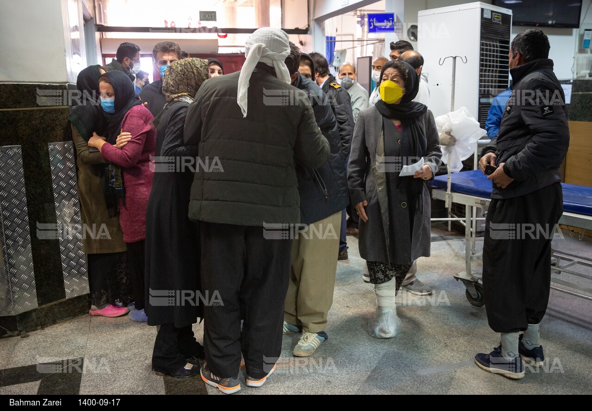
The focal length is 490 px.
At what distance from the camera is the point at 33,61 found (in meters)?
2.86

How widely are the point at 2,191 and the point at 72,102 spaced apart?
0.66 metres

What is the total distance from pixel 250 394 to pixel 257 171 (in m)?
1.01

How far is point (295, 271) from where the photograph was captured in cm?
260

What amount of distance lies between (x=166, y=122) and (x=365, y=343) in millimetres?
1580

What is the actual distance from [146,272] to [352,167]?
4.03ft

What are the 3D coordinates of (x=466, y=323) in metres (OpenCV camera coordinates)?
(1.03, 0.71, 2.96)

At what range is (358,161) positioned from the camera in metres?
2.76

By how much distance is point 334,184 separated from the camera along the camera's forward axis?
257 centimetres

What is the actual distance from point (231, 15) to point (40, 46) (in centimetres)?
515

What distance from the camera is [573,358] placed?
2.52 metres

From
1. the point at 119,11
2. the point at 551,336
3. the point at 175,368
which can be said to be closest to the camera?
the point at 175,368

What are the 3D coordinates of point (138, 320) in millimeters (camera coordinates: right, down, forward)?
(-979, 717, 3062)

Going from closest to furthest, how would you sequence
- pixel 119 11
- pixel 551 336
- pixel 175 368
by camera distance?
pixel 175 368, pixel 551 336, pixel 119 11

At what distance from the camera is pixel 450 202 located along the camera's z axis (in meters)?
3.15

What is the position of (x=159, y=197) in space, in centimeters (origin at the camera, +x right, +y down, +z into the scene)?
(-61, -4, 221)

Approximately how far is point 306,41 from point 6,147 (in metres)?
5.79

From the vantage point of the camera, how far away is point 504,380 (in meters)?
2.32

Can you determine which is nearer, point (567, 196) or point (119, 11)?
point (567, 196)

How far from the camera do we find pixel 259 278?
2152mm

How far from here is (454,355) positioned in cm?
257

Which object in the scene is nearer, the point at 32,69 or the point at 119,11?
the point at 32,69

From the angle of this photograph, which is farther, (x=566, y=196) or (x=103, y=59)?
(x=103, y=59)
